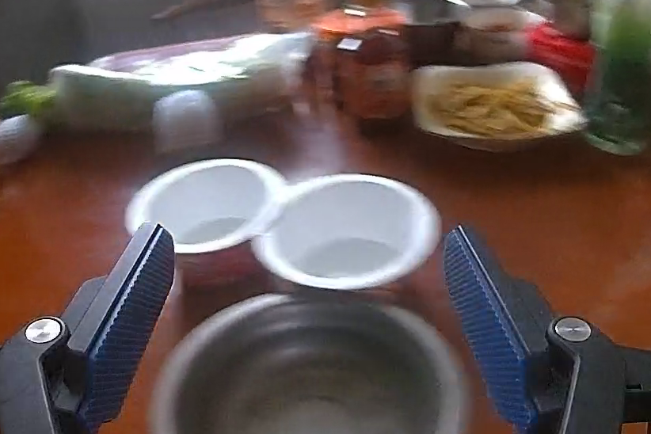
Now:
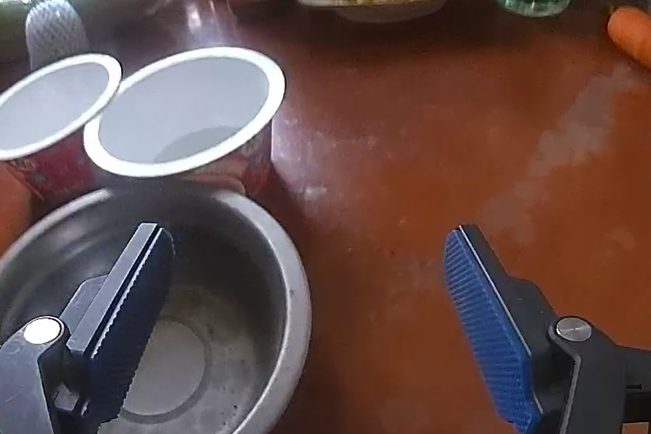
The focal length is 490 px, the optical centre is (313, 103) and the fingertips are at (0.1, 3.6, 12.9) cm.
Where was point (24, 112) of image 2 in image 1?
[184, 205]
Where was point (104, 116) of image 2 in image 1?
[276, 228]
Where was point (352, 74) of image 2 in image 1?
[467, 199]
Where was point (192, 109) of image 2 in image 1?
[352, 229]
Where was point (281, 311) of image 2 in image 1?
[434, 400]
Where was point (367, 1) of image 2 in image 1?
[481, 133]
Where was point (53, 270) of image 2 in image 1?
[230, 357]
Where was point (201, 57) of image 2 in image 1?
[356, 181]
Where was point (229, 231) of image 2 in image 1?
[386, 335]
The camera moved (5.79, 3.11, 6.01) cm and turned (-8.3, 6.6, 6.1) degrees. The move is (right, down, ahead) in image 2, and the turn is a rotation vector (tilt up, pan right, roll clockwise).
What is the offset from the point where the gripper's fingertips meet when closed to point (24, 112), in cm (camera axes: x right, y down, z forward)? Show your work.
Match in image 1: (184, 205)
Lens distortion: too large to triangulate
Depth by eye ≈ 29.9 cm
Right of the camera ≈ -20.1 cm
Down from the camera ≈ 0.7 cm
From the fingertips = (right, down, depth) - fingertips = (-20.1, 0.7, 29.9) - (0.1, 3.6, 12.9) = (-20.2, -2.9, 17.0) cm
Between the fingers? no
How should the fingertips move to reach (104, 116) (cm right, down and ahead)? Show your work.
Match in image 1: (276, 228)
Lens distortion: too large to triangulate
Depth by eye ≈ 25.1 cm
Right of the camera ≈ -11.4 cm
Down from the camera ≈ 0.8 cm
From the fingertips = (right, down, depth) - fingertips = (-11.4, 0.8, 25.1) - (0.1, 3.6, 12.9) = (-11.5, -2.8, 12.2) cm
Between the fingers? no
